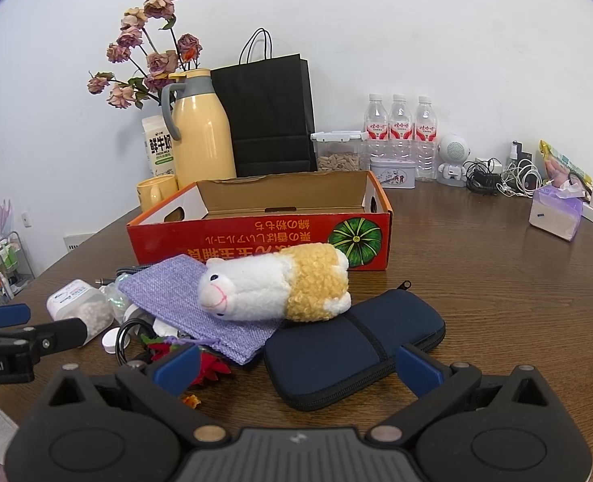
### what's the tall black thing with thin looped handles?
a paper shopping bag

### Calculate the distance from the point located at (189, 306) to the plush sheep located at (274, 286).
approx. 84 mm

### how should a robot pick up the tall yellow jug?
by its grey handle, keeping it upright

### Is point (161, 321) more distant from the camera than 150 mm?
yes

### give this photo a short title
cluttered brown table by a white wall

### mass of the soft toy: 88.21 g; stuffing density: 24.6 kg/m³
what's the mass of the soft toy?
the soft toy's mass is 88.21 g.

